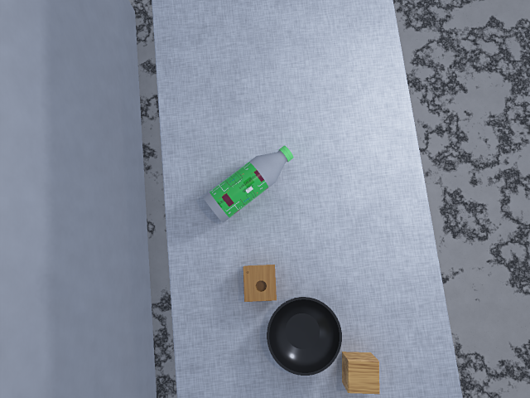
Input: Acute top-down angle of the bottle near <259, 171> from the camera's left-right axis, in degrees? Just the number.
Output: 38
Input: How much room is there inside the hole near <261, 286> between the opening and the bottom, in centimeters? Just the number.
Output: 1.6
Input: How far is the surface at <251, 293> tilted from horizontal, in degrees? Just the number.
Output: 1
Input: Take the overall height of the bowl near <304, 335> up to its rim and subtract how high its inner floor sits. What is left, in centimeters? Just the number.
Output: 3.7
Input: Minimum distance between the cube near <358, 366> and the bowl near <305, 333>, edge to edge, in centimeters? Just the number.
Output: 1.5
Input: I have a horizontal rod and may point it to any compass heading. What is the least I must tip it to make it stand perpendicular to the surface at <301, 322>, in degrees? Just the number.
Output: 90
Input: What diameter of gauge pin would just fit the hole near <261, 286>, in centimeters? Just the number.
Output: 2.0
